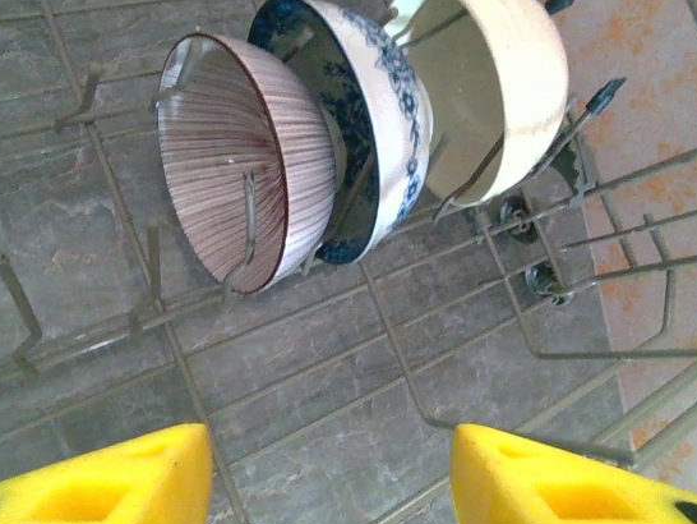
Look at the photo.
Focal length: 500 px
- Is the surface at (429, 76) located more distant from the camera compared to the surface at (296, 104)? (Y/N)
- Y
- Which one is closer to the lens, the surface at (479, 412) or the surface at (213, 520), in this image? Tell me briefly.
- The surface at (213, 520).
- depth of the surface at (151, 203)
Answer in m. Answer in a sentence.
- I'd estimate 0.274 meters.
- What distance is the surface at (187, 180) from the camera at? Answer in m. Answer in a sentence.
- It's 0.265 meters away.
- is the surface at (111, 412) further away than 0.6 meters from cam
(Y/N)
- N
- Between the surface at (479, 412) and the surface at (296, 104), how far is it? Answer in m. Tell me briefly.
- Approximately 0.237 meters.
